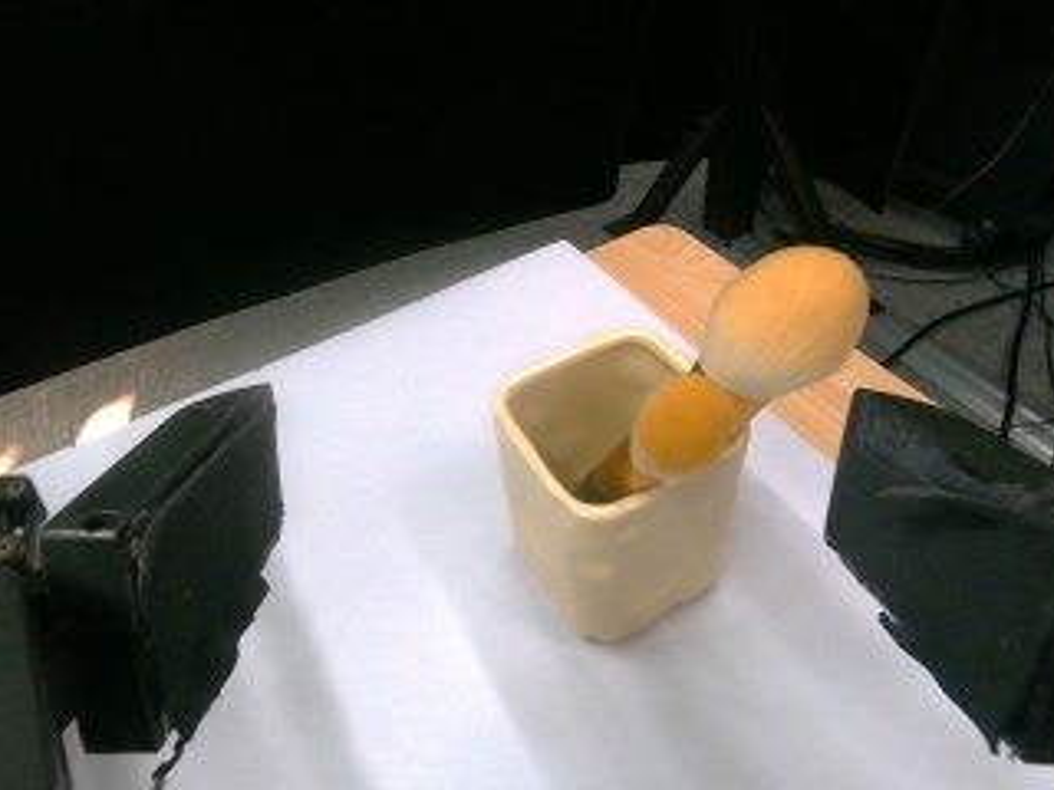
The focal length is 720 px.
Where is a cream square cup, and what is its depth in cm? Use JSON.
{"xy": [627, 554], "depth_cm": 26.8}
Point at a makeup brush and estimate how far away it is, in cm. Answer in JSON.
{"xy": [788, 320], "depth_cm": 21.6}
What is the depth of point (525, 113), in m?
1.273
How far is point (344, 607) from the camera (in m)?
0.357
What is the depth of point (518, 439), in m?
0.275
